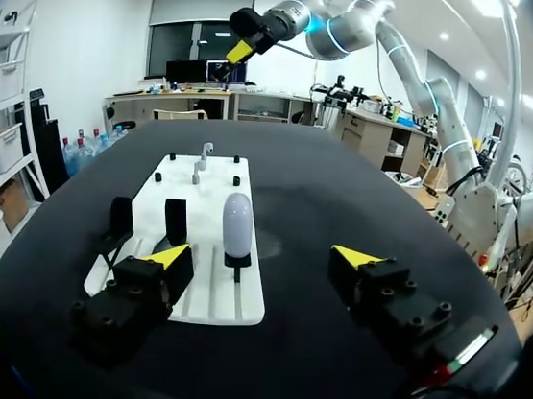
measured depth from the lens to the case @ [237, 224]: 0.145 meters
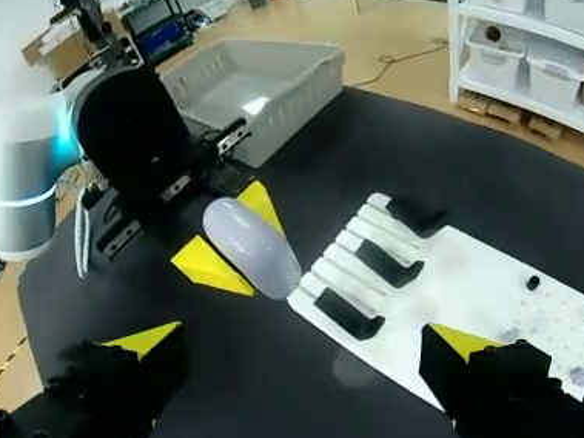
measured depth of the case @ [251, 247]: 0.134 meters
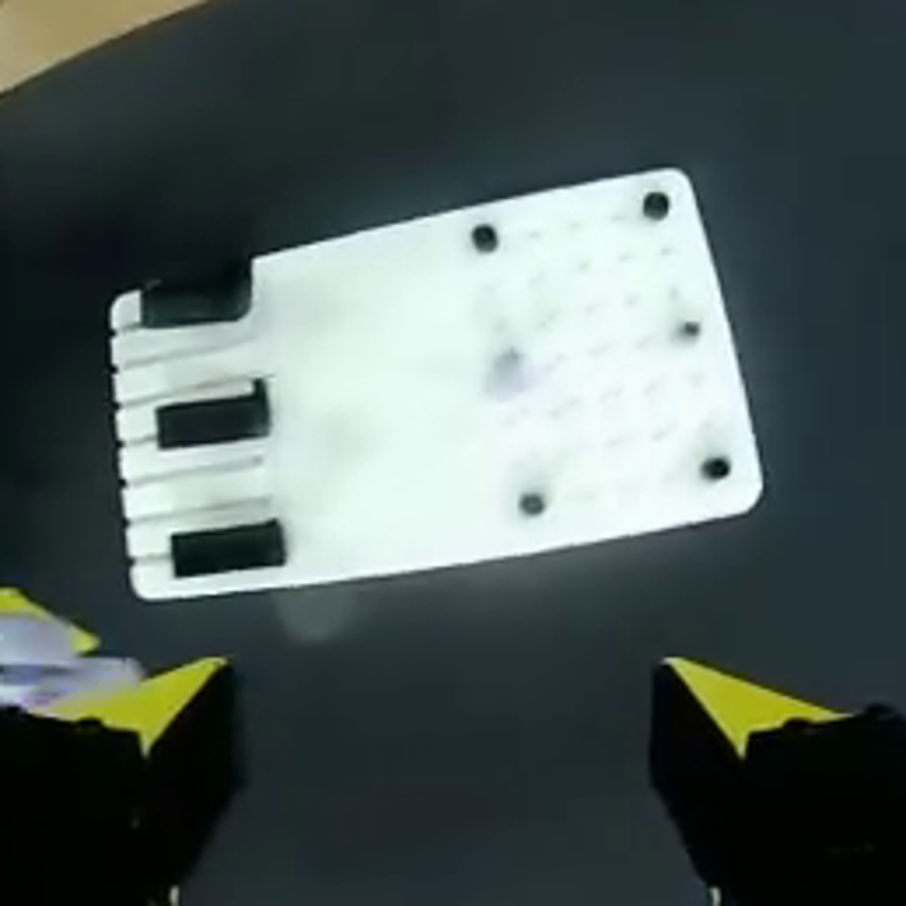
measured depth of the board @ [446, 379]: 0.328 meters
